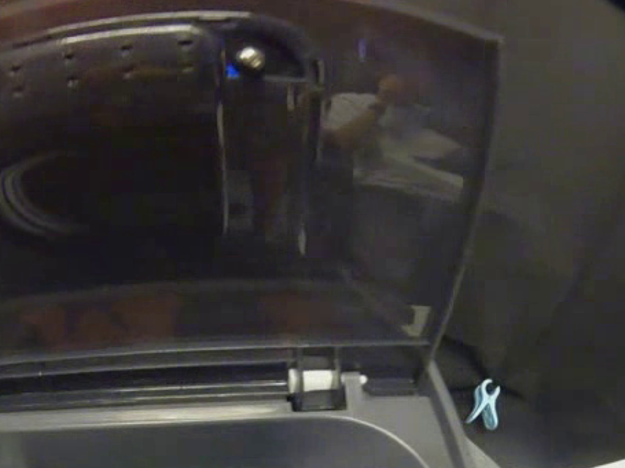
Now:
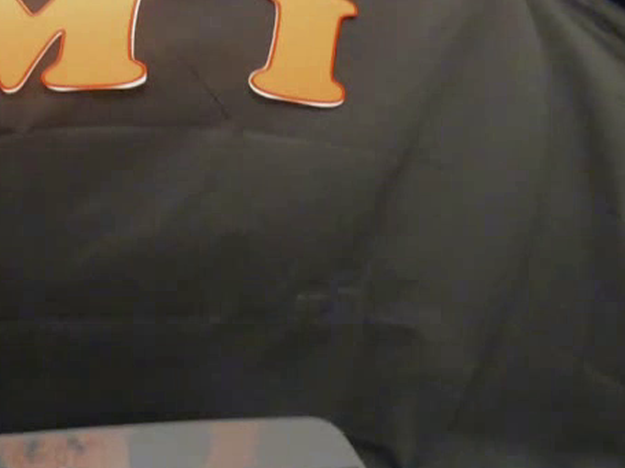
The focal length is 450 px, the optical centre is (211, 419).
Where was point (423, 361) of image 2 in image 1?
[518, 257]
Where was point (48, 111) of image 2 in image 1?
[52, 0]
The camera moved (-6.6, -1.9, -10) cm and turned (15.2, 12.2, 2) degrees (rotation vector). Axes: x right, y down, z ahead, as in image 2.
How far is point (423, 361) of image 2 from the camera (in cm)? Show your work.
Match in image 1: (518, 257)
Lens distortion: too large to triangulate
Depth ≈ 90.4 cm
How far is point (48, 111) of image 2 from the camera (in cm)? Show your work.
Match in image 1: (52, 0)
Lens distortion: too large to triangulate
Depth ≈ 49.8 cm
